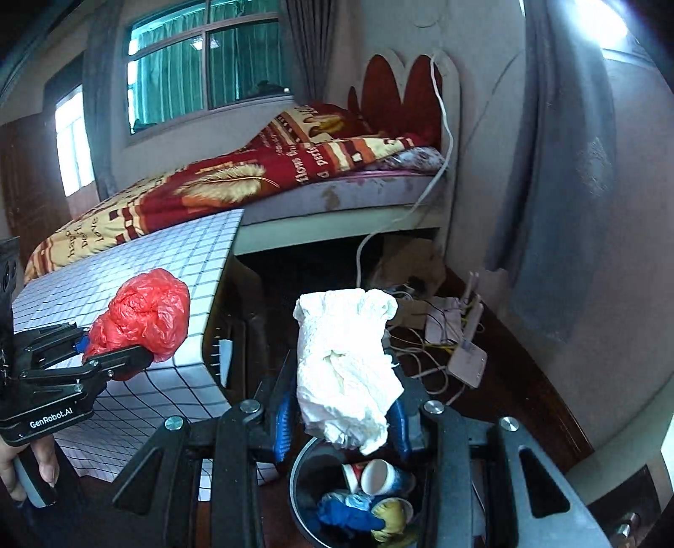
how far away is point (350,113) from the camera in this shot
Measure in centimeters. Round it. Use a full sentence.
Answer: Looking through the camera, point (350,113) is about 132 cm away.
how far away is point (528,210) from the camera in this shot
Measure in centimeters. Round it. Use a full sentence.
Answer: Looking through the camera, point (528,210) is about 41 cm away.
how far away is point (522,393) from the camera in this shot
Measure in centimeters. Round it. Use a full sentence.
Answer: Looking through the camera, point (522,393) is about 59 cm away.
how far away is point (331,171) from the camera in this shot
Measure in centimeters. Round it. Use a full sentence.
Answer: Looking through the camera, point (331,171) is about 72 cm away.
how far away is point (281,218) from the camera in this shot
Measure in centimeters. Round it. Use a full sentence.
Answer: Looking through the camera, point (281,218) is about 77 cm away.
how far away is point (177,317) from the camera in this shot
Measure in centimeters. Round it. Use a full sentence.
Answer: Looking through the camera, point (177,317) is about 15 cm away.
